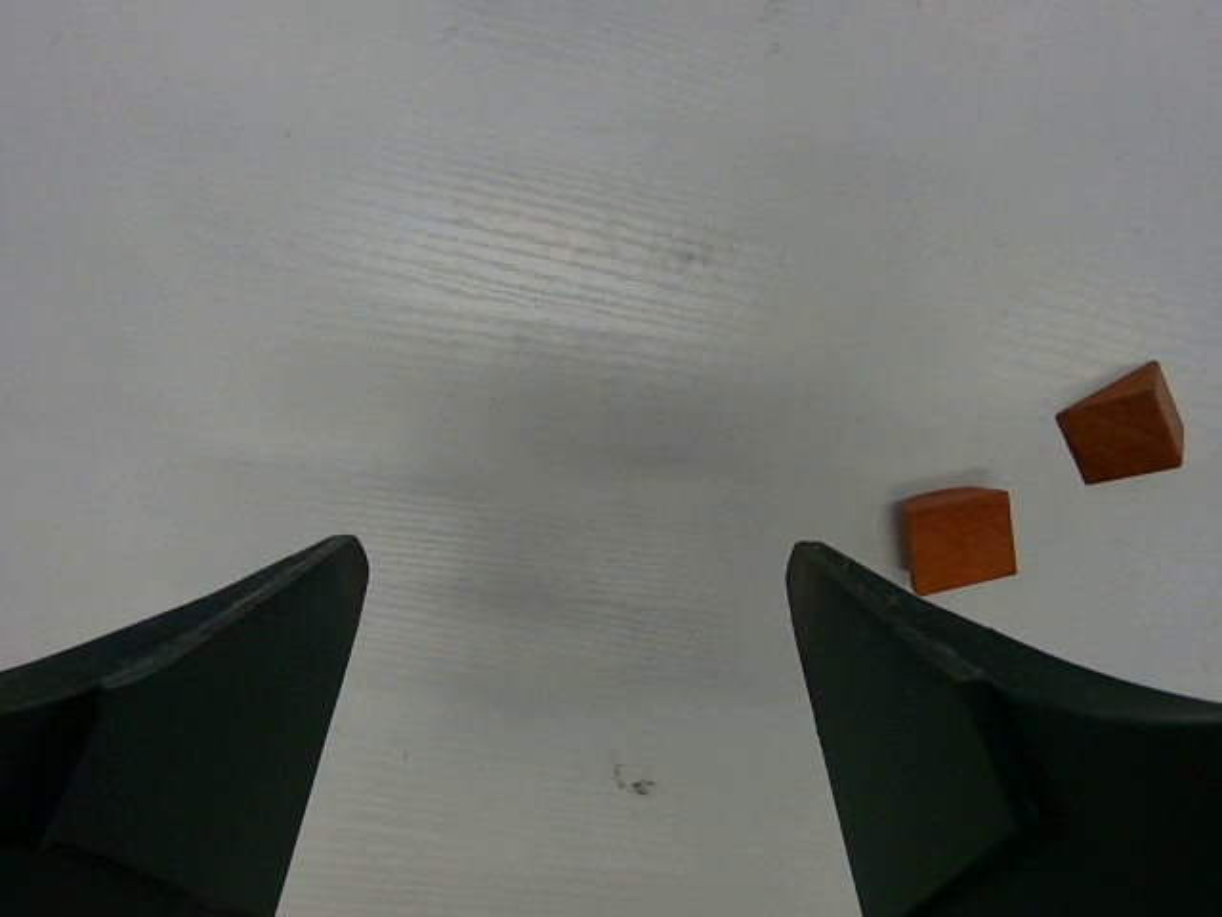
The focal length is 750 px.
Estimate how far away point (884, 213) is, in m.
0.242
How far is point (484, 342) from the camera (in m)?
0.239
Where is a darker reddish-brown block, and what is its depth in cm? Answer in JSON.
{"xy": [1121, 430], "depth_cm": 24.8}
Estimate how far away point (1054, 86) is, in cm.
23.9
